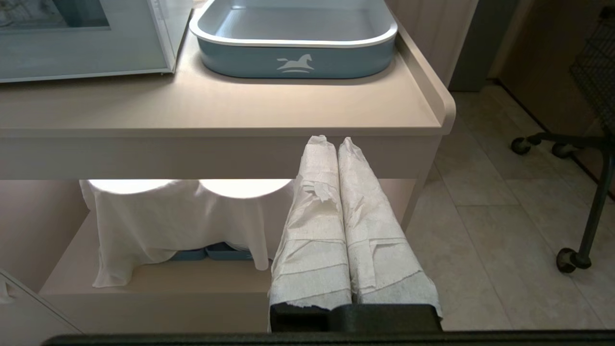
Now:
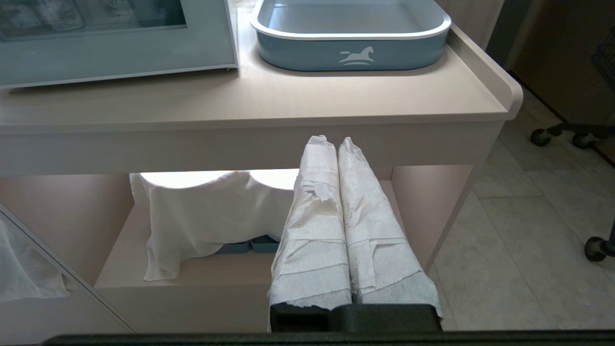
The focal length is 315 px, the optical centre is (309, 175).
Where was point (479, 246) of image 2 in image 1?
[452, 255]
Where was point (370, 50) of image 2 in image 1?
[308, 57]
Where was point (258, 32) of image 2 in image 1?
[198, 38]
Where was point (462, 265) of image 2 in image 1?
[434, 275]
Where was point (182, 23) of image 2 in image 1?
[105, 24]
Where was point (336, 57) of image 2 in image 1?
[274, 65]
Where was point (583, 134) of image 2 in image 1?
[562, 144]
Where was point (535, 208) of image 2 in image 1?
[511, 217]
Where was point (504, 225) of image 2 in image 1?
[479, 234]
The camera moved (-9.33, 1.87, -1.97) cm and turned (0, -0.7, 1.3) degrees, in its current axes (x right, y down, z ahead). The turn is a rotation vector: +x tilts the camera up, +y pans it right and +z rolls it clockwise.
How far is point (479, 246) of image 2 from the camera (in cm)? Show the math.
Match in image 1: (452, 255)
Lens distortion: small
Without the rotation = (452, 255) rotated by (0, 0.7, -1.3) degrees = (458, 252)
Disparity in x = 458 − 479 = -21 px
Pixels from centre = 458 − 309 = 149 px
Depth = (focal length × move right − pixels from centre × move ahead) / disparity = (315 × (-9.33) − 149 × (-1.97)) / (-21) = (-2938.95 − (-293.53)) / (-21) = -2645.42 / (-21) = 126.0 cm
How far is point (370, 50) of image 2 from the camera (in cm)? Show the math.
Match in image 1: (308, 57)
Lens distortion: small
Without the rotation = (308, 57) rotated by (0, 0.7, -1.3) degrees = (309, 57)
Disparity in x = 309 − 370 = -61 px
Pixels from centre = 309 − 309 = 0 px
Depth = (focal length × move right − pixels from centre × move ahead) / disparity = (315 × (-9.33) − 0 × (-1.97)) / (-61) = (-2938.95 − 0) / (-61) = -2938.95 / (-61) = 48.2 cm
